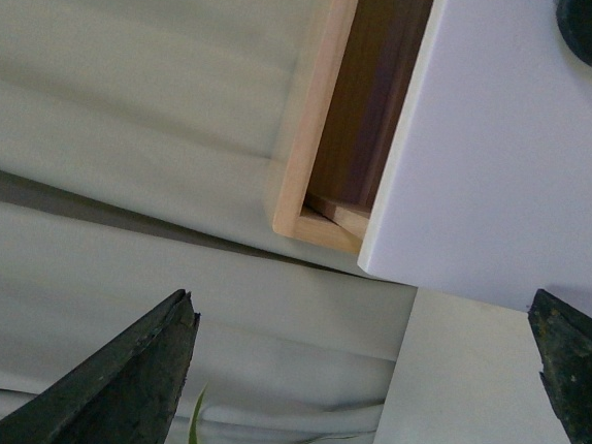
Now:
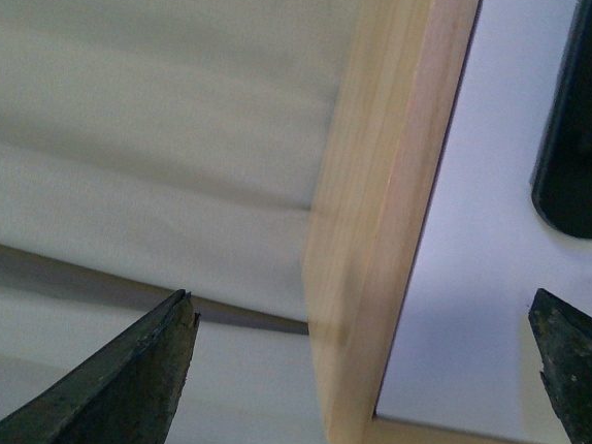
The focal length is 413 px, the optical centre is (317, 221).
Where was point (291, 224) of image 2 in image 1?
[254, 168]
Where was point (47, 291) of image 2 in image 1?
[46, 209]
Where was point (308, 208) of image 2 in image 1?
[269, 156]
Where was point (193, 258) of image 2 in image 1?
[171, 190]
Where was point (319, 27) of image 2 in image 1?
[282, 8]
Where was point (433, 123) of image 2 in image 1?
[340, 44]
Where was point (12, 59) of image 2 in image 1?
[20, 12]
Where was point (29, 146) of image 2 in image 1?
[33, 87]
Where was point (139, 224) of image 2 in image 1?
[127, 159]
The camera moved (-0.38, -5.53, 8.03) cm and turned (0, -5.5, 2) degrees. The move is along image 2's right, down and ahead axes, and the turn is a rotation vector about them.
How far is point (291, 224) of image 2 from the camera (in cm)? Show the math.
Same point in image 1: (254, 168)
Lens distortion: small
Without the rotation = (254, 168) rotated by (0, 5.5, -2) degrees = (292, 170)
Disparity in y = 170 − 224 = -54 px
Pixels from centre = 170 − 221 = -51 px
Depth = (focal length × move down − pixels from centre × move ahead) ÷ disparity = (413 × (-5.53) − (-51) × 8.03) ÷ (-54) = (-2283.89 − (-409.53)) ÷ (-54) = -1874.36 ÷ (-54) = 34.7 cm
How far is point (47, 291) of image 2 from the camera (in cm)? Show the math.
Same point in image 1: (46, 209)
Lens distortion: small
Without the rotation = (46, 209) rotated by (0, 5.5, -2) degrees = (99, 218)
Disparity in y = 218 − 291 = -73 px
Pixels from centre = 218 − 221 = -3 px
Depth = (focal length × move down − pixels from centre × move ahead) ÷ disparity = (413 × (-5.53) − (-3) × 8.03) ÷ (-73) = (-2283.89 − (-24.09)) ÷ (-73) = -2259.8 ÷ (-73) = 31.0 cm
